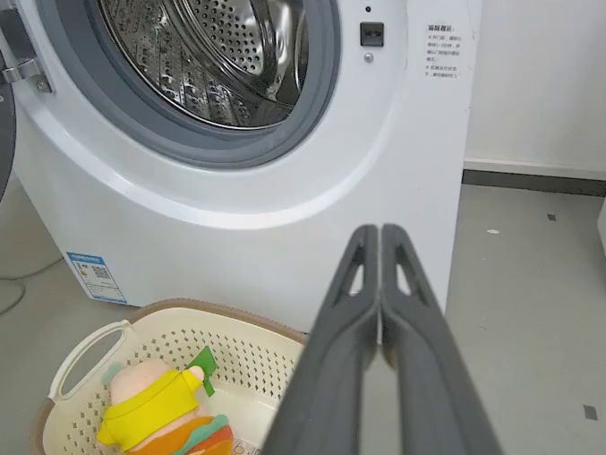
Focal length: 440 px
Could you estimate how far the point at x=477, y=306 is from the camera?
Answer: 0.733 metres
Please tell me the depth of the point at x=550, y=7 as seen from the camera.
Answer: 0.744 metres
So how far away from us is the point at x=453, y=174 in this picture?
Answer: 0.443 metres
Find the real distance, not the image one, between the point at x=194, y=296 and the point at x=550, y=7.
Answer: 0.813 metres
